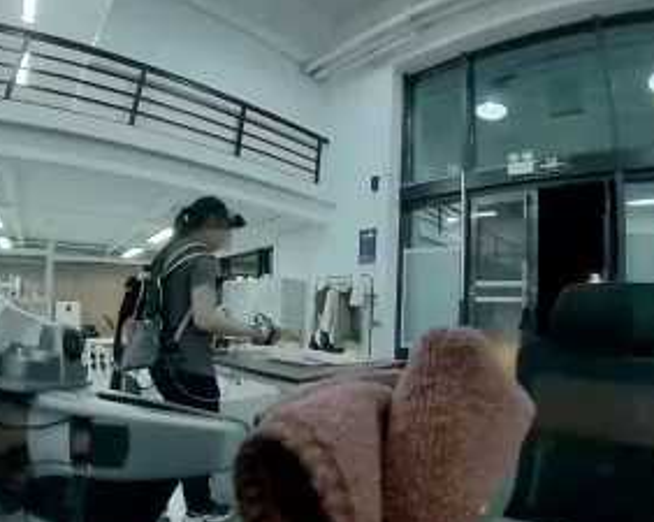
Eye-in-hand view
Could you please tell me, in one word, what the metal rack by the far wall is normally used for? Hanging
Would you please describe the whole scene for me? A person in a dark cap and grey top, wearing straps and a bag on their back, stands beside a table in a bright, high-ceilinged room. A reddish-brown cloth is close to the camera, with grey and white equipment on the left and a dark seat back on the right. Behind them are a railed upper level, a rack of clothes and tall glass windows and doors.
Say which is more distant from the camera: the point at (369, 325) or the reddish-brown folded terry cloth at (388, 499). Looks like the point at (369, 325).
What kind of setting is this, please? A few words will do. A large indoor workspace
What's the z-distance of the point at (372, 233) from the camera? The point at (372, 233) sits about 4.28 m away.
